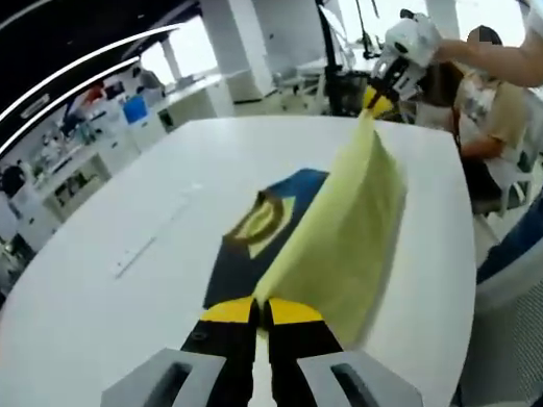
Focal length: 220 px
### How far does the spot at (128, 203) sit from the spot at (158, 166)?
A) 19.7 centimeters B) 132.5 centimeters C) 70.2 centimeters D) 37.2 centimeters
A)

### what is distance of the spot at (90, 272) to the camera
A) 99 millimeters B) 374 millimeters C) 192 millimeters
B)

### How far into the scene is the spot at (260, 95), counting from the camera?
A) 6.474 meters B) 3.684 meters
B)

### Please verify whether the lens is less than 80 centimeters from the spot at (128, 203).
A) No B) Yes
B)

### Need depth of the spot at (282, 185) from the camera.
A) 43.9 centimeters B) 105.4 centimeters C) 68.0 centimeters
A)

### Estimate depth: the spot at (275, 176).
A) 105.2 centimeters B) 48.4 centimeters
B)

